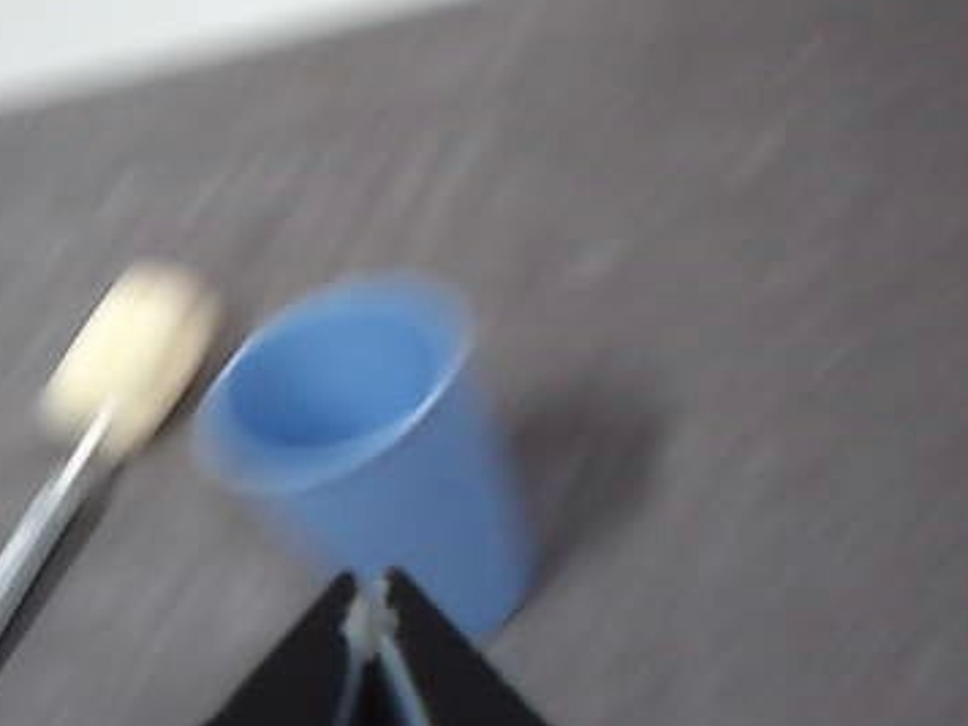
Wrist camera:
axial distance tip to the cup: 259 mm.
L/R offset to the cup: Left: 8 mm.
